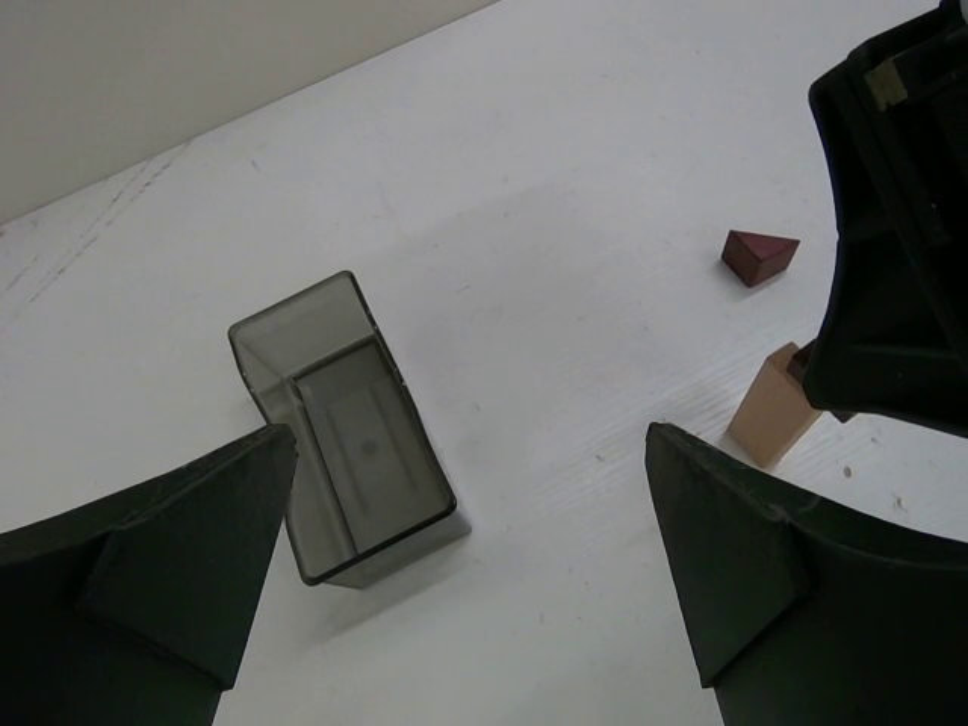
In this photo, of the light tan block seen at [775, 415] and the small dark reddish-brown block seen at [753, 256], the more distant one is the small dark reddish-brown block.
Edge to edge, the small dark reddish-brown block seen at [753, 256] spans 1.6 inches.
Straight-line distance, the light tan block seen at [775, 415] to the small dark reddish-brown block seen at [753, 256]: 4.7 inches.
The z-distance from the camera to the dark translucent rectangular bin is 13.6 inches.
